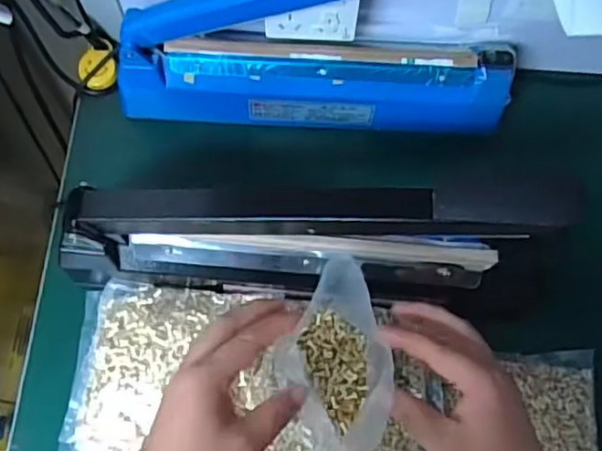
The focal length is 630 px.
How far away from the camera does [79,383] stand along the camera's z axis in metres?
0.563

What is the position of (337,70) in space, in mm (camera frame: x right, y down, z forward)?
(36, -152, 610)

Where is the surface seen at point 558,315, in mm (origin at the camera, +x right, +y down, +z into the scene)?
(323, 113, 793)

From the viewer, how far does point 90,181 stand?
684mm

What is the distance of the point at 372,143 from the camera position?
78.6 cm

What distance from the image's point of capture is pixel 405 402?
0.428m

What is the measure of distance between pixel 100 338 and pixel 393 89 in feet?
1.196

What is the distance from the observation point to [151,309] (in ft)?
1.845

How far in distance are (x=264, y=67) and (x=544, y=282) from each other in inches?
18.29

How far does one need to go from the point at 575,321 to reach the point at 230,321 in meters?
0.511

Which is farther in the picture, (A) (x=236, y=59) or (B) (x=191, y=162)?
(B) (x=191, y=162)

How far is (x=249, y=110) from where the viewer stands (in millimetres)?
643

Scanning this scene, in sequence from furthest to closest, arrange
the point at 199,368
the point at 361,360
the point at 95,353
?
the point at 95,353 > the point at 361,360 > the point at 199,368

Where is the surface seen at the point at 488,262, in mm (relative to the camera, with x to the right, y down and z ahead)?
(158, 31, 530)

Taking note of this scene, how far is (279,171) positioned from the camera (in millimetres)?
776

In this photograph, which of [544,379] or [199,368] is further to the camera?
[544,379]

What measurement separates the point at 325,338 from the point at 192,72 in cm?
29.1

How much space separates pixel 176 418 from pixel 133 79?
354mm

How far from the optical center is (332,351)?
0.504m

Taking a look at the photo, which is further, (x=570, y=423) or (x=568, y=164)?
(x=568, y=164)

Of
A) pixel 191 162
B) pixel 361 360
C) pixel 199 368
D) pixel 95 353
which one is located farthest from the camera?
pixel 191 162

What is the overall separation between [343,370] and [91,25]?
442mm

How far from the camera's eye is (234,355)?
0.422 m
